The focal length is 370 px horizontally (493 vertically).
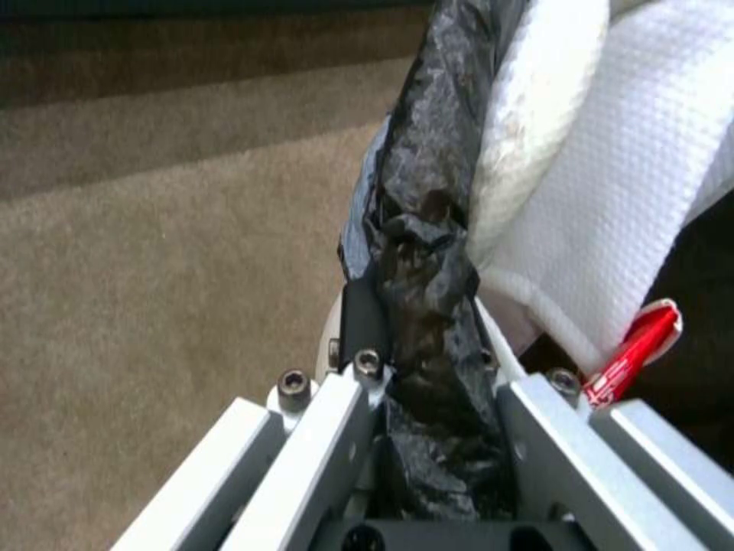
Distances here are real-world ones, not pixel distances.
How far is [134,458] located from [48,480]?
0.240ft

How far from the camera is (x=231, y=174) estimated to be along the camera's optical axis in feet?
1.853

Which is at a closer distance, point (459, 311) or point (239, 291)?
point (459, 311)

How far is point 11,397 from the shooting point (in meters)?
0.378

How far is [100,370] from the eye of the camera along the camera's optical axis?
0.411 metres

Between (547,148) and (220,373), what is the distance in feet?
1.374

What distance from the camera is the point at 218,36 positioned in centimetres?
66.3

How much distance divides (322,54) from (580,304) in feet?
2.239

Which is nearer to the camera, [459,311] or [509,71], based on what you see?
[459,311]

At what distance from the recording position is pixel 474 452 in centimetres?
8.6

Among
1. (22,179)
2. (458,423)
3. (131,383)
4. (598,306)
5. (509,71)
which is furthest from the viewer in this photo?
(22,179)

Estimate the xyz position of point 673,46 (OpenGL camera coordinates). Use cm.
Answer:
(11.0, 6.1, -13.3)

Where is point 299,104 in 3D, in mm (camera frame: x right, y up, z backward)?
(-120, 227, -663)

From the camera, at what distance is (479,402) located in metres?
0.087

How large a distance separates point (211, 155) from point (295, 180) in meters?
0.129

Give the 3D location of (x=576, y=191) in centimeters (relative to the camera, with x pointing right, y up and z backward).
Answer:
(8.9, 2.7, -15.8)

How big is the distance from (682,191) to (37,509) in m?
0.514

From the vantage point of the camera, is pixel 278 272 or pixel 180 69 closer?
pixel 278 272

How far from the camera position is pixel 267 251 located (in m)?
0.531

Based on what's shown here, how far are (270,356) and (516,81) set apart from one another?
16.17 inches

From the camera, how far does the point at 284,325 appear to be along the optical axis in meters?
0.496

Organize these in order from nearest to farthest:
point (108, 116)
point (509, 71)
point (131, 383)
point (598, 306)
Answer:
point (509, 71) → point (598, 306) → point (131, 383) → point (108, 116)

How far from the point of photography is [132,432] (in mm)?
396
